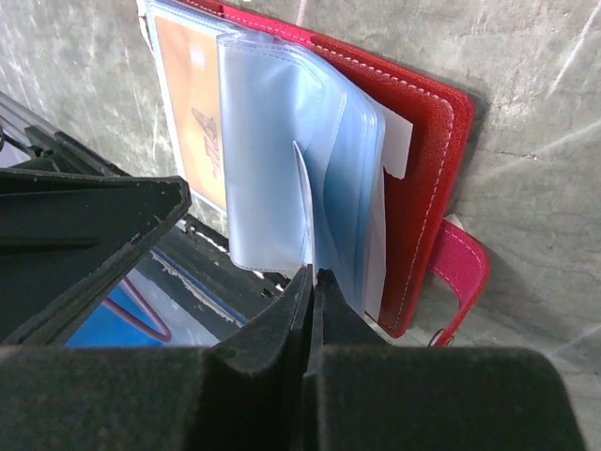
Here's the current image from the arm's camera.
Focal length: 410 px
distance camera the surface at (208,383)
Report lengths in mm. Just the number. 35
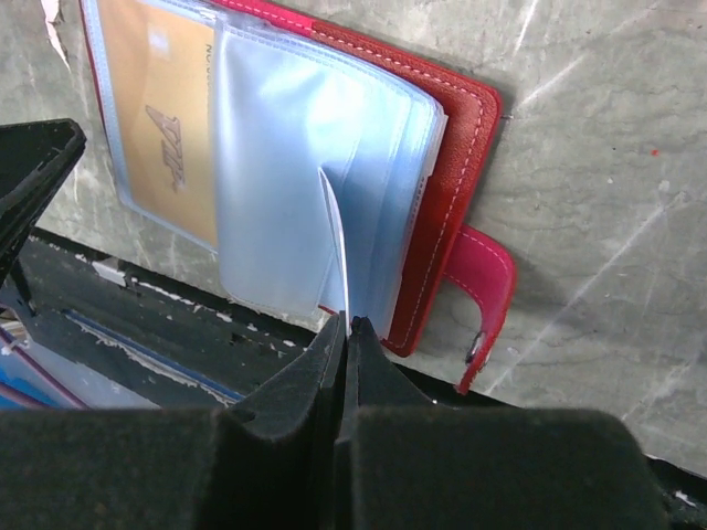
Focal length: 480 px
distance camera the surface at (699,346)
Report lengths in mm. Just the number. 124
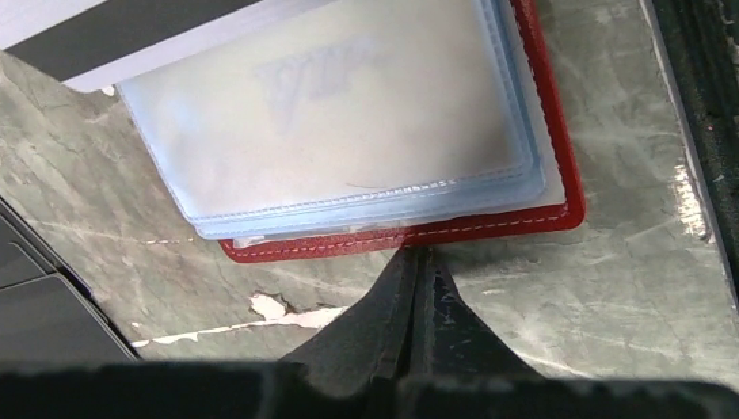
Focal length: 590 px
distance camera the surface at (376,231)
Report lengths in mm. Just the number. 146
